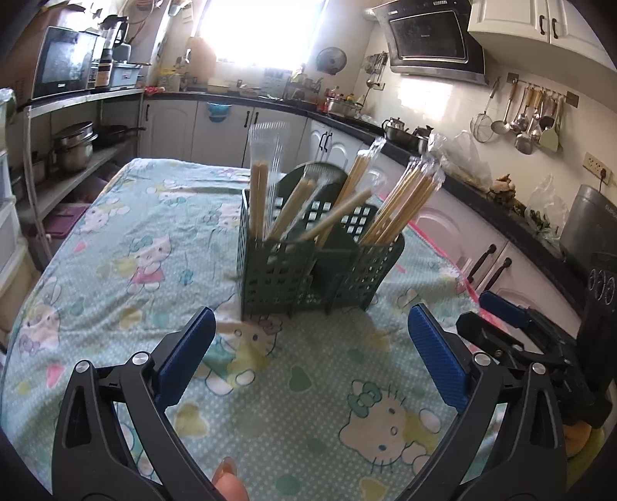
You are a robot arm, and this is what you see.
Who is nearer to the camera, point x=328, y=126 or point x=194, y=205? Answer in a sentence.
=> For point x=328, y=126 versus point x=194, y=205, closer to the camera is point x=194, y=205.
Please verify whether the lens is less than 0.08 m from point x=327, y=432. Yes or no?
=> No.
Okay, how far behind point x=252, y=434 does point x=173, y=66 sit? A rough figure will do. Answer in a sentence.
=> Behind point x=252, y=434, at a greater camera distance, sits point x=173, y=66, by 1.19 m.
Camera-wise, point x=263, y=60 or point x=439, y=410, which is closer? Answer in a sentence.
=> Of point x=263, y=60 and point x=439, y=410, the lower depth value goes to point x=439, y=410.
